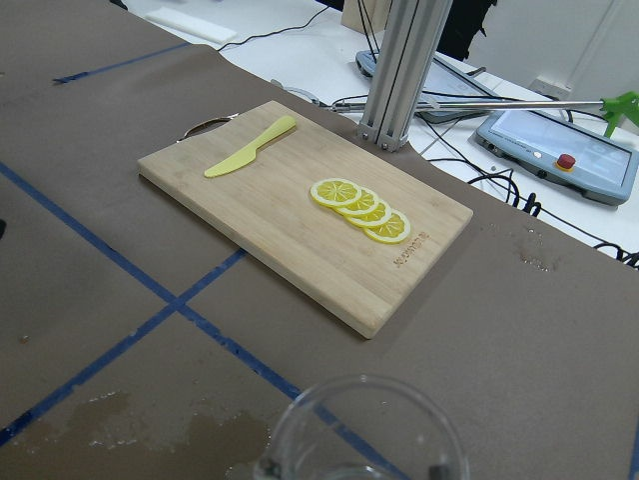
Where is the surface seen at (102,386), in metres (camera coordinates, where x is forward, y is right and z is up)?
(0.353, -0.167, -0.113)

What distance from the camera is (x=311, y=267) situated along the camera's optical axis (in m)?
0.454

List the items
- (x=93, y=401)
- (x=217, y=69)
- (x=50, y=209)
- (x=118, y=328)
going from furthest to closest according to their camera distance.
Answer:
(x=217, y=69)
(x=50, y=209)
(x=118, y=328)
(x=93, y=401)

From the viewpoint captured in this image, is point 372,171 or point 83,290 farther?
point 372,171

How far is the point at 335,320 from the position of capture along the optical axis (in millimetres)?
435

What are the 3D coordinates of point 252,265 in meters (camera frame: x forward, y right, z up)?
(0.465, -0.069, -0.027)

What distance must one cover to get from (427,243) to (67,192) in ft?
1.291

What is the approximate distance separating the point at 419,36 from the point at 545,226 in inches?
11.27

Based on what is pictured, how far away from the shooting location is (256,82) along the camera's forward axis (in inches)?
29.12

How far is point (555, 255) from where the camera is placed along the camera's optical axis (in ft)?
1.831

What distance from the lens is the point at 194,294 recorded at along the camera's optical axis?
42.9 cm

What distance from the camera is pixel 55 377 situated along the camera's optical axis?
0.351 m

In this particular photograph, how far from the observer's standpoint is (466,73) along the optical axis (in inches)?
44.25

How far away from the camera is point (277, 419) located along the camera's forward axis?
360 millimetres

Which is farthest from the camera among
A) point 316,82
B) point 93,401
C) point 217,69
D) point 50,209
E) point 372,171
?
point 316,82

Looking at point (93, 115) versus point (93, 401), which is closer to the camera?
point (93, 401)

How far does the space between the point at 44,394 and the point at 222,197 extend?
24.9 cm

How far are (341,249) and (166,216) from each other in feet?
0.628

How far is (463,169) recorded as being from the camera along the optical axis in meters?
0.852

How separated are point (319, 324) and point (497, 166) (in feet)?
1.966

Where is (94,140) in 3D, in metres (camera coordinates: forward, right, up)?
(0.566, -0.278, 0.120)

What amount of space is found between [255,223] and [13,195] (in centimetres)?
25.2

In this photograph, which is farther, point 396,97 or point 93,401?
point 396,97
